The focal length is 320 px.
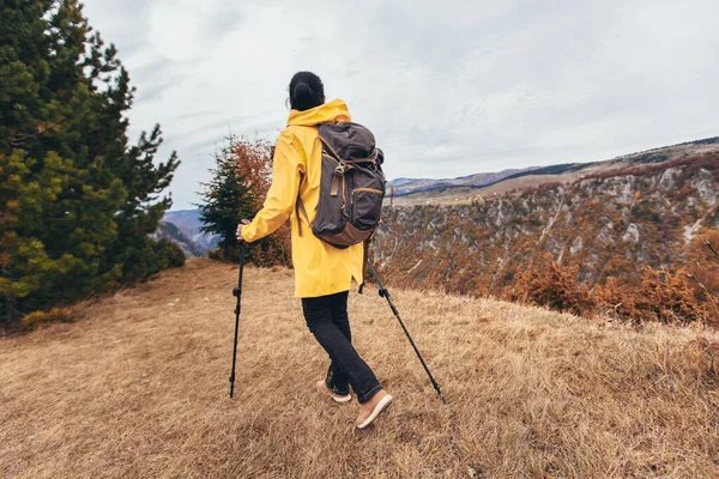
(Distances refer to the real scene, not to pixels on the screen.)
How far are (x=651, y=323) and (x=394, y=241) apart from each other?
3.38m

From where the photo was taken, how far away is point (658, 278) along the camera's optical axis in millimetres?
7309

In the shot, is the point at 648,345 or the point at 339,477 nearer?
the point at 339,477

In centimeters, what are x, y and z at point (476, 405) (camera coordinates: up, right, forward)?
(-136, 96, 265)

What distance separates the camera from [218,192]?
1253 cm

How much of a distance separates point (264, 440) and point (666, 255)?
346 ft

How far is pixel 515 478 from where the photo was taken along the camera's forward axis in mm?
1900

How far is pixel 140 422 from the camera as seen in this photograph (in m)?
2.94

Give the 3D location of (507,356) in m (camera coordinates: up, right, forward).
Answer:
(-1.26, 1.59, 3.47)

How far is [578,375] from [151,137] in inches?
450

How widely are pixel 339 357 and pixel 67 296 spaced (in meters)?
7.66

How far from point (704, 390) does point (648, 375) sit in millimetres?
365

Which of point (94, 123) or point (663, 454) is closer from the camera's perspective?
point (663, 454)

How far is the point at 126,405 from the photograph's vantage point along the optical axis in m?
3.29

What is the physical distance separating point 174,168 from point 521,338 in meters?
10.4

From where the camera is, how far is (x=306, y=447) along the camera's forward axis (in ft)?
7.69

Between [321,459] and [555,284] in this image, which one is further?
[555,284]

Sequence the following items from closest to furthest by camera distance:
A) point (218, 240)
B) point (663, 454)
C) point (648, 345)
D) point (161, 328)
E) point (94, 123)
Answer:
1. point (663, 454)
2. point (648, 345)
3. point (161, 328)
4. point (94, 123)
5. point (218, 240)

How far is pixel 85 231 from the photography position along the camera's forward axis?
6527mm

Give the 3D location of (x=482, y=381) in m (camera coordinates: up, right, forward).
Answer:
(-1.32, 1.15, 3.01)

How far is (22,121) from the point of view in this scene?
6.00 m

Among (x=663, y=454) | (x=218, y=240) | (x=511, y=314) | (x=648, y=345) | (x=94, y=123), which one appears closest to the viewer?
(x=663, y=454)

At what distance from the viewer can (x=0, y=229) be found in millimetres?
5410
